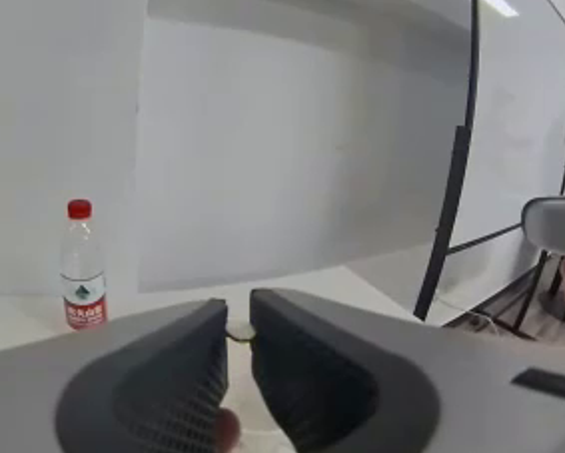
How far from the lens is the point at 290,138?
0.767 metres

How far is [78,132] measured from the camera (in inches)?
15.00

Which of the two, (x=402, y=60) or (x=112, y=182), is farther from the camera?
(x=402, y=60)

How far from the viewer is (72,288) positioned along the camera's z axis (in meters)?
0.343

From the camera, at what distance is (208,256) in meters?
0.778

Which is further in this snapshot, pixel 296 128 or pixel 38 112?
pixel 296 128

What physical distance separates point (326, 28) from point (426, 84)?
471 mm

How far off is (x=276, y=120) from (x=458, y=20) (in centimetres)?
67.7

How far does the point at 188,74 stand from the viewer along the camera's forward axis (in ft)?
1.896

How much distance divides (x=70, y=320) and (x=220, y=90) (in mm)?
548

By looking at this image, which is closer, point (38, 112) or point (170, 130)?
point (38, 112)

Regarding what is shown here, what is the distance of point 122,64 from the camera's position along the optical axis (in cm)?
37.4

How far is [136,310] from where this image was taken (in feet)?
1.613

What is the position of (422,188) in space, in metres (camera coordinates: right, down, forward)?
(0.530, -0.126, 1.126)

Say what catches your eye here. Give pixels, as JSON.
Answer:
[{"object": "stand", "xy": [518, 126]}]

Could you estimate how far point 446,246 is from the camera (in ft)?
2.428

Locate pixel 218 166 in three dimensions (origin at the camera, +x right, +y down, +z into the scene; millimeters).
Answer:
(-150, -141, 697)

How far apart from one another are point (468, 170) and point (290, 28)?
56.1cm
